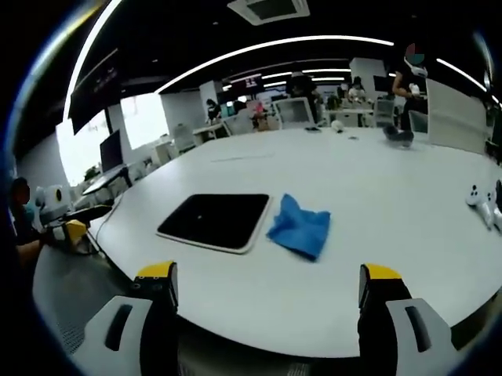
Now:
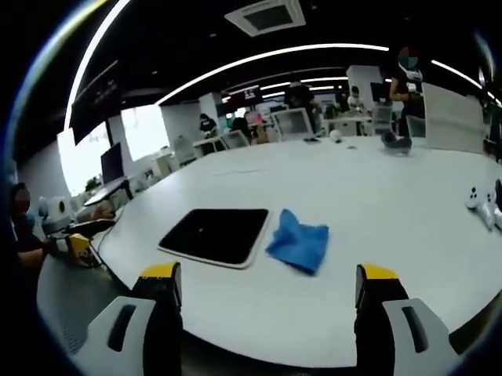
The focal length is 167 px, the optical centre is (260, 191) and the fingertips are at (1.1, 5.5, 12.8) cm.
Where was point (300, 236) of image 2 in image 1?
[301, 221]
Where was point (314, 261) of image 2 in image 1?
[316, 246]
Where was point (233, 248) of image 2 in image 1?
[233, 233]
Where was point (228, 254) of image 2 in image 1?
[228, 239]
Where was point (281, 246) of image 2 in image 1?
[282, 231]
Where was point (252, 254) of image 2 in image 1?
[253, 239]
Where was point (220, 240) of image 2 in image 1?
[220, 225]
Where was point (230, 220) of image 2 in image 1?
[230, 205]
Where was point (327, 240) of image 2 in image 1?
[329, 226]
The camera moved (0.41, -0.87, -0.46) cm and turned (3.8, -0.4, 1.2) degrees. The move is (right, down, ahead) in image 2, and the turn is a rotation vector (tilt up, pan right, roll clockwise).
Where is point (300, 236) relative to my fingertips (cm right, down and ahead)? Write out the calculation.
Same point in image 1: (301, 221)
Lens distortion: small
Corrected for the turn = (301, 221) rotated by (-3.8, 0.4, -1.2) degrees = (304, 232)
Shift in x = 304 - 300 = 4 px, too small to triangulate
Depth: about 24.7 cm
Right of the camera: about 6.3 cm
Down from the camera: about 6.9 cm
Offset = (right, down, depth) - fingertips = (6.3, 6.9, 24.7) - (1.1, 5.5, 12.8) = (5.2, 1.4, 11.9) cm
Between the fingers? no
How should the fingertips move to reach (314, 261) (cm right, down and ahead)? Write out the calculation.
Same point in image 1: (316, 246)
Lens distortion: small
Corrected for the turn = (316, 246) rotated by (-3.8, 0.4, -1.2) degrees = (320, 257)
Shift in x = 320 - 314 = 6 px, too small to triangulate
Depth: about 20.3 cm
Right of the camera: about 7.4 cm
Down from the camera: about 9.4 cm
Offset = (right, down, depth) - fingertips = (7.4, 9.4, 20.3) - (1.1, 5.5, 12.8) = (6.3, 3.9, 7.5) cm
Between the fingers? no
